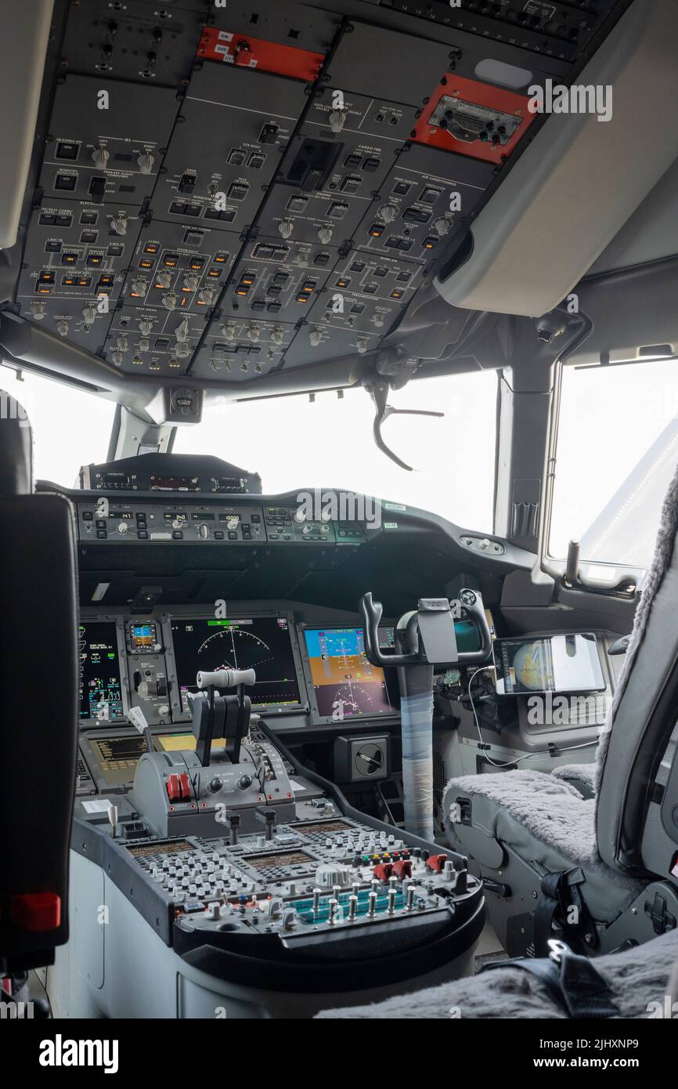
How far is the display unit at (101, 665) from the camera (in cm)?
294.1
